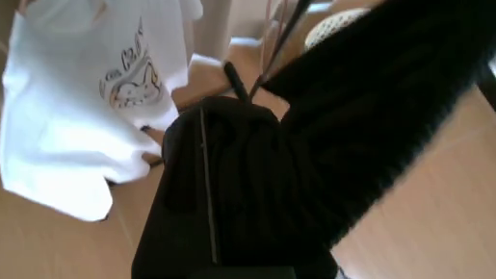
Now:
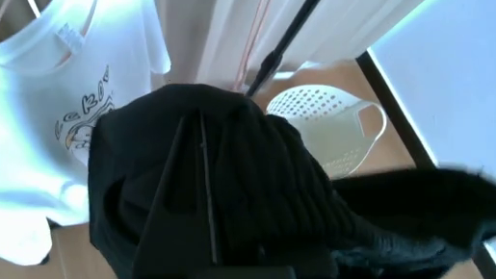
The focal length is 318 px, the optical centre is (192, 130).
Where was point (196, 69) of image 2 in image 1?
[228, 10]
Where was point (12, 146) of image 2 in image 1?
[63, 108]
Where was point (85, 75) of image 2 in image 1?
[121, 29]
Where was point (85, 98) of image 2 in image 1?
[124, 53]
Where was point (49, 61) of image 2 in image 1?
[85, 16]
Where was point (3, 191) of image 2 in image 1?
[62, 153]
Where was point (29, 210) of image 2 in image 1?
[87, 169]
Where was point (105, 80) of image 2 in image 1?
[140, 32]
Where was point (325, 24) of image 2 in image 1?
out of view
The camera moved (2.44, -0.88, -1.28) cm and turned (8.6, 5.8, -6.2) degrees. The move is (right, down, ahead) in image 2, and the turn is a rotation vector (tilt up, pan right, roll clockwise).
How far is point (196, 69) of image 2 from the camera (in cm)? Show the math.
In image 1: (228, 10)
Lens distortion: small
Corrected for the turn = (228, 10) rotated by (-8.6, -5.8, 6.2) degrees = (204, 65)
Parallax in x = 204 - 196 = 8 px, too small to triangulate
Estimated depth ≈ 108.4 cm
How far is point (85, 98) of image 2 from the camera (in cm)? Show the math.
In image 1: (124, 53)
Lens distortion: small
Corrected for the turn = (124, 53) rotated by (-8.6, -5.8, 6.2) degrees = (98, 92)
Parallax in x = 98 - 85 = 13 px
Pixels from centre = 98 - 192 = -94 px
Depth = (focal length · move right - pixels from centre · move ahead) / parallax = (318 · 2.44 - (-94) · (-1.28)) / 13 = (775.92 - 120.32) / 13 = 655.6 / 13 = 50.4 cm
